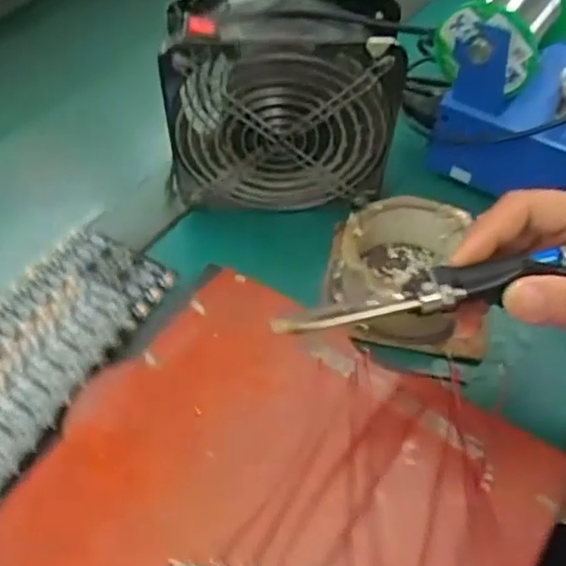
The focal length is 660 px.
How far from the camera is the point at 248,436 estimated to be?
0.353 metres

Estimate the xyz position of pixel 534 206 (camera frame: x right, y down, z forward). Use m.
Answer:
(0.118, -0.036, 0.315)

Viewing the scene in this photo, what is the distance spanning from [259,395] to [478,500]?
0.410ft

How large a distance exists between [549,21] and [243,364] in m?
0.316

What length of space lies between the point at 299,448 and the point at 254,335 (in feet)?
0.231

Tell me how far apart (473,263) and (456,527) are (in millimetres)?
132

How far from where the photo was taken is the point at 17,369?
1.247ft

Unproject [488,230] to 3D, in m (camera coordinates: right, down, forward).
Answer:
(0.097, -0.025, 0.317)

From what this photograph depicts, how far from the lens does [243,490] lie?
1.107ft

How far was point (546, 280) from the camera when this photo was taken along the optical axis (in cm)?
29.4

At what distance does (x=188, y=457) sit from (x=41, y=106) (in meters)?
0.434

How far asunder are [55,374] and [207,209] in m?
0.176

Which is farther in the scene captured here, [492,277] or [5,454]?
[5,454]

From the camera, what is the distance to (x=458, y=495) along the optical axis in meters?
0.341

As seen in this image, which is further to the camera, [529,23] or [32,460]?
[529,23]

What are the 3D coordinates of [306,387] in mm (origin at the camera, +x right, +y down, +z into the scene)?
(13, 59, 372)

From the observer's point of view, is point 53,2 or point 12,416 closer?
point 12,416

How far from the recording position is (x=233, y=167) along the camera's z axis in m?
0.463

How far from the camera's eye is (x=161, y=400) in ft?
1.186

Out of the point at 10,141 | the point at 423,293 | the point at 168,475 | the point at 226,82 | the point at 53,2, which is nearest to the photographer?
the point at 423,293

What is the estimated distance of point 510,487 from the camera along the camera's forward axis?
341mm

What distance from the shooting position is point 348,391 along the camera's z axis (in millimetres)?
372

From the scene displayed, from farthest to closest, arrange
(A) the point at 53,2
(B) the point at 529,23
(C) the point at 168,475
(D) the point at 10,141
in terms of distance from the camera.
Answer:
1. (A) the point at 53,2
2. (D) the point at 10,141
3. (B) the point at 529,23
4. (C) the point at 168,475
